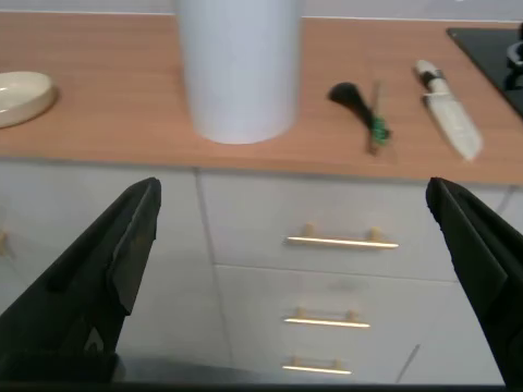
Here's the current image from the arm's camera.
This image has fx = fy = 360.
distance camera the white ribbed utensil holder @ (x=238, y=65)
13.7 in
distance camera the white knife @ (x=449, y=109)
17.7 in
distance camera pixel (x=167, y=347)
33.0 in
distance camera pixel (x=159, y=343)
32.3 in
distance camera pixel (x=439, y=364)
28.4 in
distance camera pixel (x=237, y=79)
14.0 in
